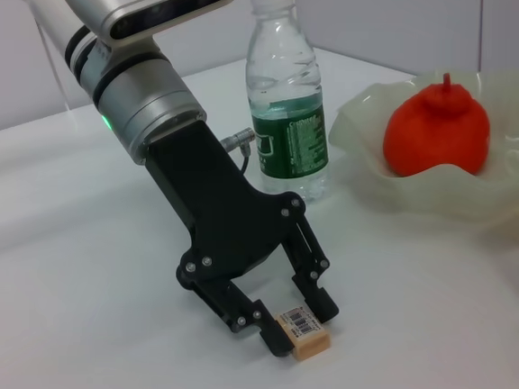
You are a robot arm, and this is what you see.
How far away does the eraser sit from the point where this was shot? [metres] Just the number.
=> 0.317
Can u tell how long the eraser is
[metres] Just the number.
=> 0.031
Measure the width of the eraser from the image. [metres] Just the number.
=> 0.020
